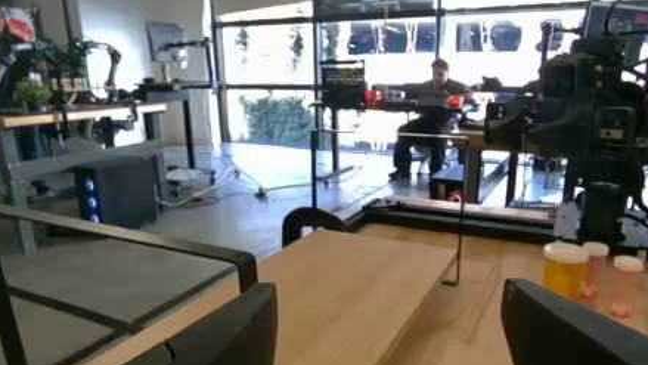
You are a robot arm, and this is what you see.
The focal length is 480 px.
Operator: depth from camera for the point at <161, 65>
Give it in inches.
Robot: Somewhere near 144.8 inches.
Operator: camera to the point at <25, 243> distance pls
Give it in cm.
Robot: Estimated at 318.0 centimetres.
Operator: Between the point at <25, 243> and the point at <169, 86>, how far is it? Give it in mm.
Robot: Best guess: 1442 millimetres.
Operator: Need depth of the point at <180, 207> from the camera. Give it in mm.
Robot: The depth is 3606 millimetres.
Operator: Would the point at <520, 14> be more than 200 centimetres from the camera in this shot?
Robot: Yes.
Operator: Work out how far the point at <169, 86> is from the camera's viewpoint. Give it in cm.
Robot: The depth is 362.4 centimetres.
